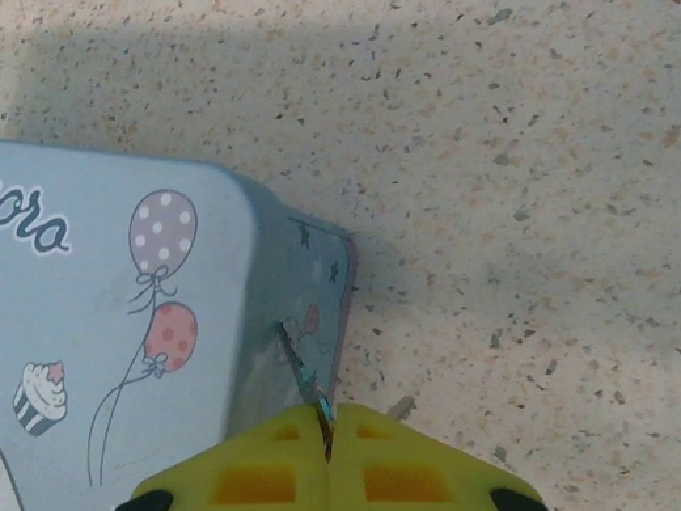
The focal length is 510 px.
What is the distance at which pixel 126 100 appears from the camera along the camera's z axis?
0.194 meters

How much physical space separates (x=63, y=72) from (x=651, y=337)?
0.230 m

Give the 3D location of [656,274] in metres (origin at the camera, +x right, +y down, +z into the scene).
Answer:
(0.084, 0.005, 0.138)

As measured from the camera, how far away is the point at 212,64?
0.184m

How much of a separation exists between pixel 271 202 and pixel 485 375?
0.086 meters

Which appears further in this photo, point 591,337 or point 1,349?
point 591,337

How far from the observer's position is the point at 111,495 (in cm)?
9.7

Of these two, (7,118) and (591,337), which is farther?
(7,118)

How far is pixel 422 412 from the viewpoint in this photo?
15.4 cm

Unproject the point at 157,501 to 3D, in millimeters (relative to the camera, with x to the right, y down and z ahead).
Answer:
(-22, 30, 62)

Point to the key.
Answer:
(300, 374)

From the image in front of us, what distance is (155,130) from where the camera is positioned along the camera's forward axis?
189 mm

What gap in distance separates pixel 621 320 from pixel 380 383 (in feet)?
0.227

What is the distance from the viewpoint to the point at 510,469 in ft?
0.478

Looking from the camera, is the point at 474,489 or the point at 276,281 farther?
the point at 276,281

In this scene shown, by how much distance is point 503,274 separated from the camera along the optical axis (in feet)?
0.491

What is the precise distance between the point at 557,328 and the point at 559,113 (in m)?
0.061

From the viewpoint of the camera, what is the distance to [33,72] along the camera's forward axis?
0.210 meters
